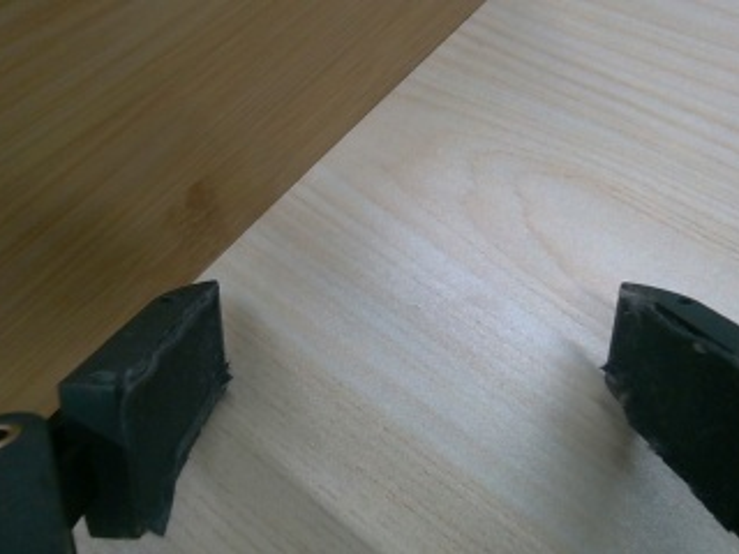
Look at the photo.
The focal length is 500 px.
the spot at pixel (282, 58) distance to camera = 4 inches
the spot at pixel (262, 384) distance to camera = 4 inches
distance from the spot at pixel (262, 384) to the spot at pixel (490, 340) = 2 inches
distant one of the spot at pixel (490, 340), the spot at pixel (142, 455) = the spot at pixel (490, 340)
